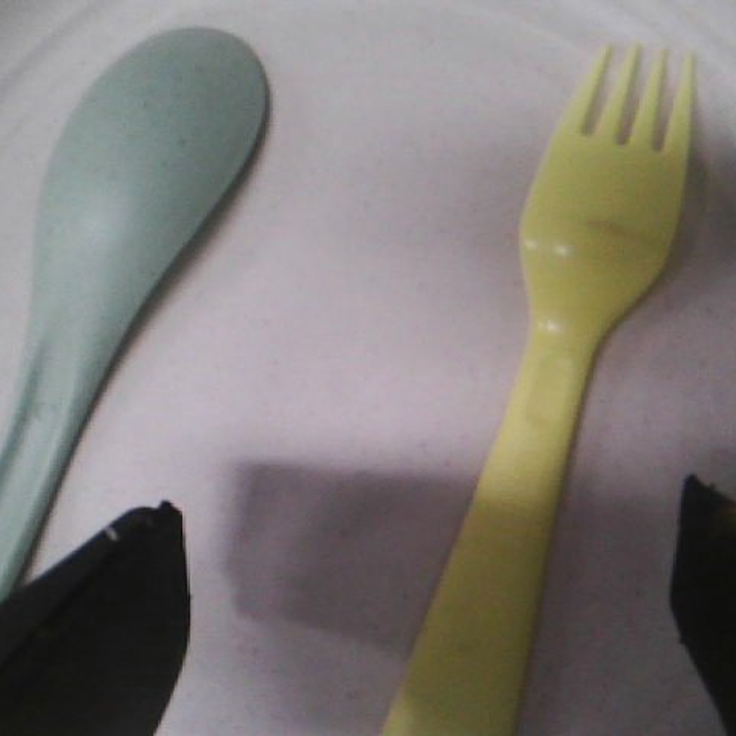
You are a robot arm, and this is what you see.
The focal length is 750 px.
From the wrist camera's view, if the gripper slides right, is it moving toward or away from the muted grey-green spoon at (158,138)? away from
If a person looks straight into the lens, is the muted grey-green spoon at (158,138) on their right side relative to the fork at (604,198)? yes
